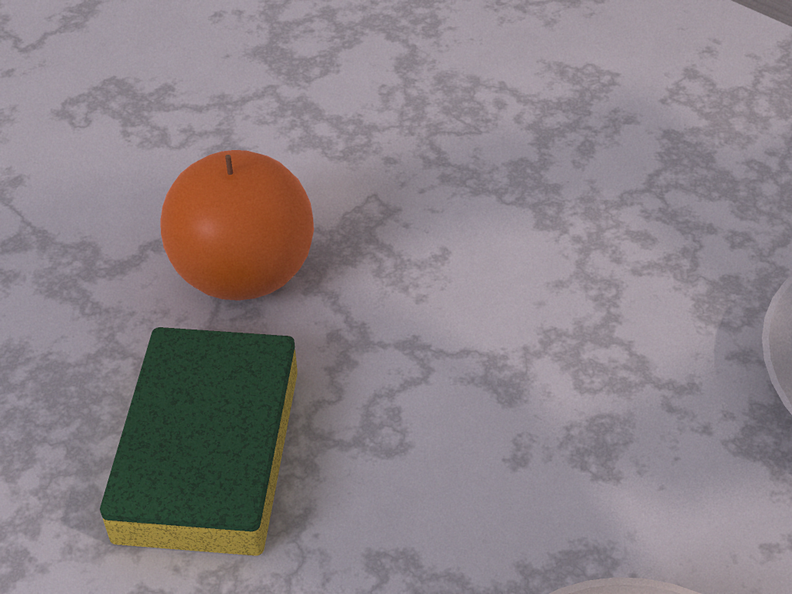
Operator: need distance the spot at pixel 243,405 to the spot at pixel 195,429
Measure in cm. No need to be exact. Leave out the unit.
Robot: 2
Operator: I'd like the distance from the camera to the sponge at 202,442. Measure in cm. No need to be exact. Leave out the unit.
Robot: 54
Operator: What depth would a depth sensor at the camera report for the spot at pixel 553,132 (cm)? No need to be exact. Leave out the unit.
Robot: 71
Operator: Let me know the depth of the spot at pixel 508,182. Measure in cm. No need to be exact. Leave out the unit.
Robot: 68
